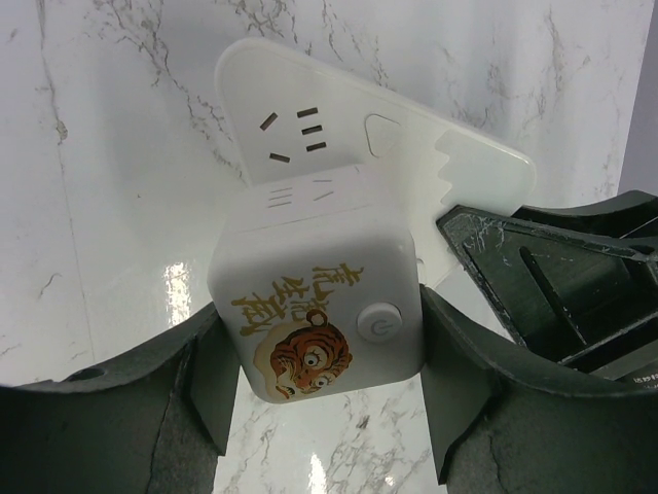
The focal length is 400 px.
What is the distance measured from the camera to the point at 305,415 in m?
0.27

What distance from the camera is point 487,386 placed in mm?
78

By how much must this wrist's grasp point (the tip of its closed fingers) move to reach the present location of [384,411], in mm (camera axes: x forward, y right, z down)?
(161, 39, 107)

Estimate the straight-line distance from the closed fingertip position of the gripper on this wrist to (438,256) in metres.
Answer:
0.06

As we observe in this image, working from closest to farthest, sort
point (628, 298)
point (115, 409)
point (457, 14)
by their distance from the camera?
point (115, 409) → point (628, 298) → point (457, 14)

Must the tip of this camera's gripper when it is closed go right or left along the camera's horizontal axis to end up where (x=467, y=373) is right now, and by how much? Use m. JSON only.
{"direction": "right", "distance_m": 0.032}

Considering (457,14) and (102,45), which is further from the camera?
(457,14)

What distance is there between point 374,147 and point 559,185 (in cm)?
29.6

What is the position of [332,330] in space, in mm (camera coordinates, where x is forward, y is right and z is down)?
(112, -1, 23)

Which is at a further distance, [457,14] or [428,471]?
[428,471]

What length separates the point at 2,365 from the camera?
6.60 inches

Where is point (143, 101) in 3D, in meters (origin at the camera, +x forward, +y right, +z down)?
(0.174, -0.084, -0.064)

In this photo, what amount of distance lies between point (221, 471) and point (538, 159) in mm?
342

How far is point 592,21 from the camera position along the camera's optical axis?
13.70 inches

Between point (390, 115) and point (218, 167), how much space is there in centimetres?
9.1

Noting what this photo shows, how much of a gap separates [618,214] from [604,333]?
2.81 inches

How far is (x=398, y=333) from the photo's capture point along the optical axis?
11.5cm

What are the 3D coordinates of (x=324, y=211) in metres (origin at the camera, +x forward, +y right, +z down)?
(0.115, -0.003, -0.011)

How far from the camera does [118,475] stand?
0.07m

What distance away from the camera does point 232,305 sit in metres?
0.11

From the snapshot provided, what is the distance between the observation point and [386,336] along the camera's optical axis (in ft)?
0.37

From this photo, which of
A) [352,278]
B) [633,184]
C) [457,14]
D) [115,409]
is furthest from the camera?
[633,184]

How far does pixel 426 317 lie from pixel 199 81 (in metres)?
0.15

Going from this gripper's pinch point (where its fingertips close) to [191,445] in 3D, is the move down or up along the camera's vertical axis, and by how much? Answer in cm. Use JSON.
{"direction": "down", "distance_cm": 2.6}

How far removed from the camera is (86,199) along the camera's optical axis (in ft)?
0.56

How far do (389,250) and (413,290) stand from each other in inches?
0.62

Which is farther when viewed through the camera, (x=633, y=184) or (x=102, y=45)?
(x=633, y=184)
